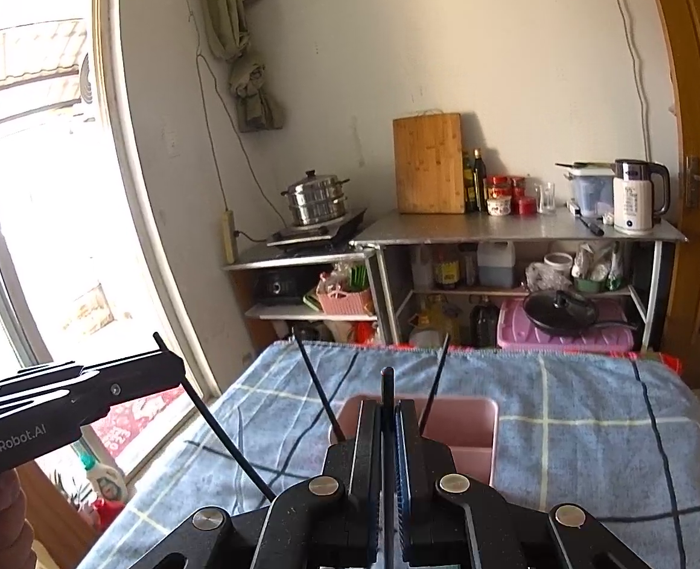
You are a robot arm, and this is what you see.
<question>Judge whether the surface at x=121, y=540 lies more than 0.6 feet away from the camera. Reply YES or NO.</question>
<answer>YES</answer>
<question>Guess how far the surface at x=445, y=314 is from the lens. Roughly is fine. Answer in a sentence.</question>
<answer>I'd estimate 6 feet.</answer>
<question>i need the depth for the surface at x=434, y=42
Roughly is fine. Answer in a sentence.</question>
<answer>That's 4 feet.</answer>
